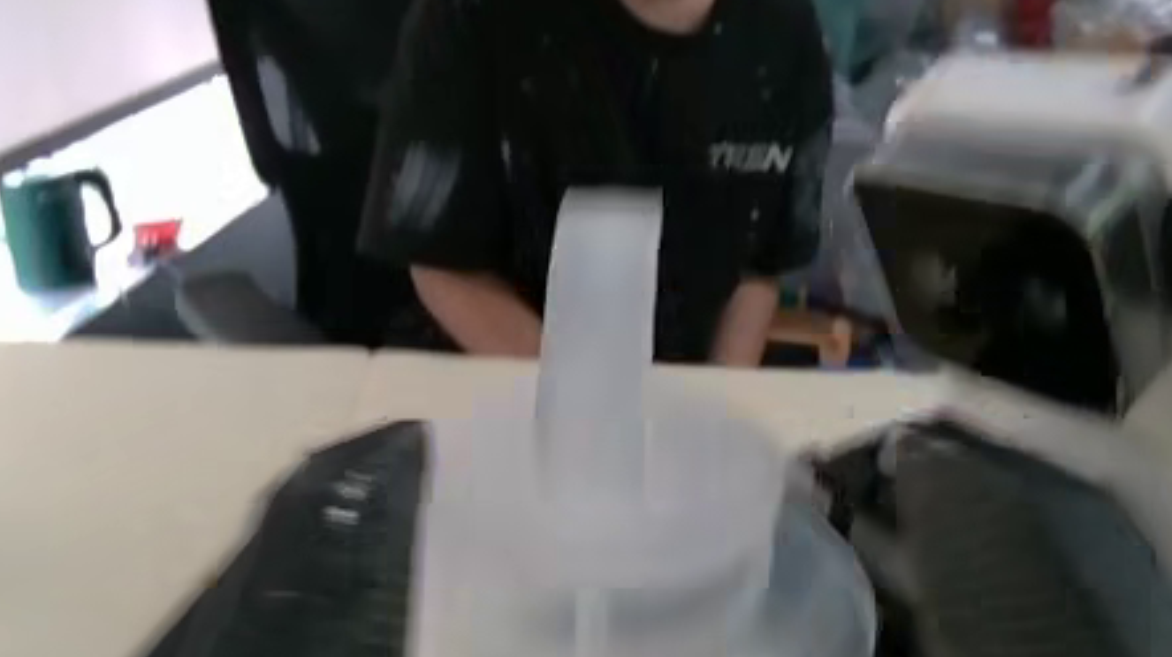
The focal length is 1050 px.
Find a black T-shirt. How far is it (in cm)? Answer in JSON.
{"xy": [608, 112], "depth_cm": 88.9}
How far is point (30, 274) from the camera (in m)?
1.36
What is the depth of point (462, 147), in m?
0.87
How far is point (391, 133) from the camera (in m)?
0.88
